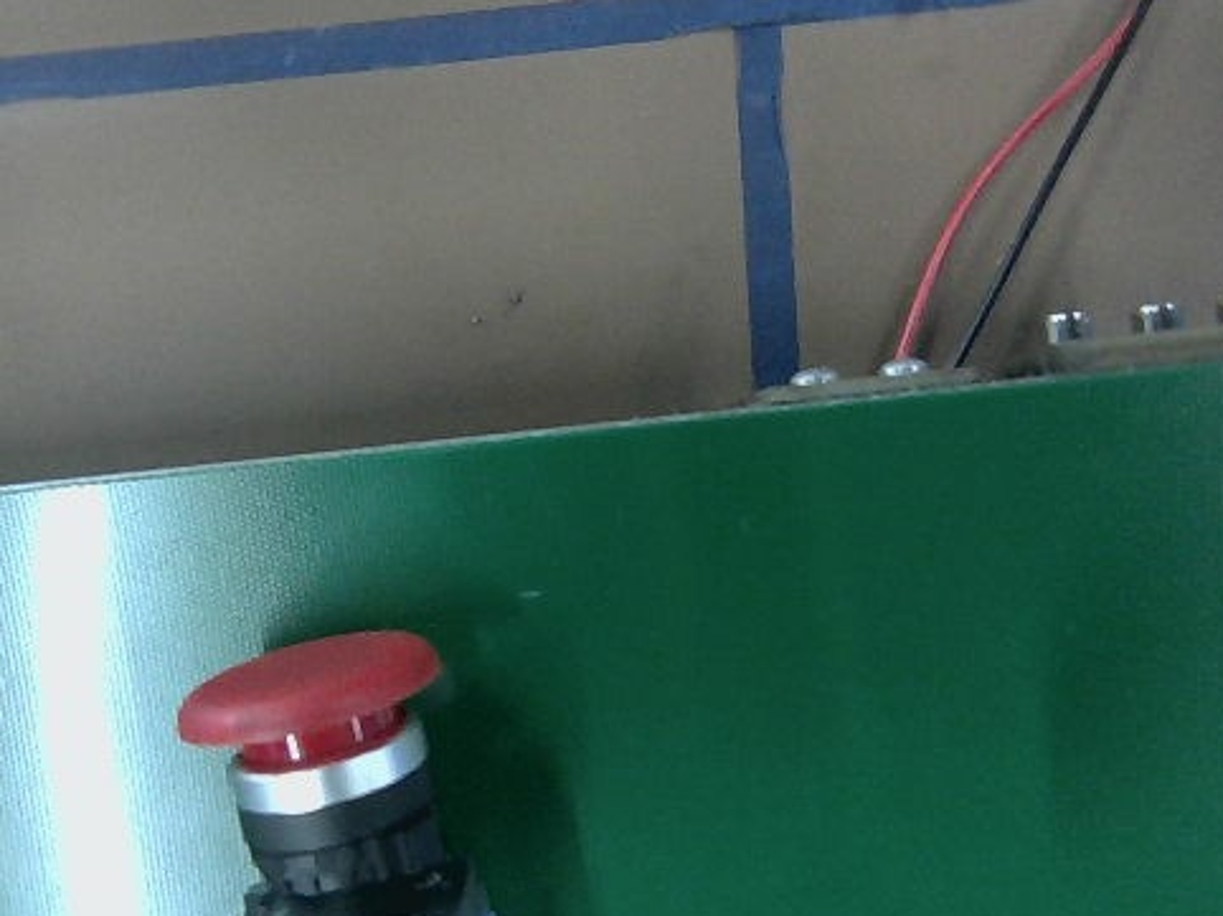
the red button long side = 1.5 inches
depth reading for the red button = 6.7 inches
